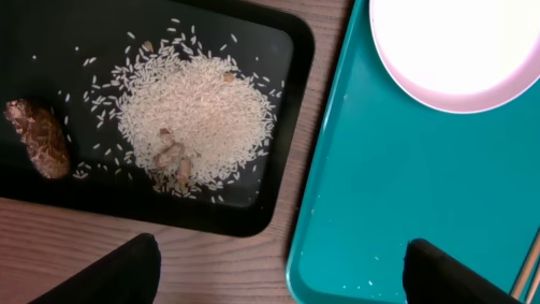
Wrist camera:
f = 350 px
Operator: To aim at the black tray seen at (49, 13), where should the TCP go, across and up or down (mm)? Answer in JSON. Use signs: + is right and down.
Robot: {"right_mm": -186, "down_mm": -34}
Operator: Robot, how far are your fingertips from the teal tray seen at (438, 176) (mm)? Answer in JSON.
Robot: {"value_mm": 297}
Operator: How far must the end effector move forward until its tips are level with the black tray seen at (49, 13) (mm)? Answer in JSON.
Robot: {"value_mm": 216}
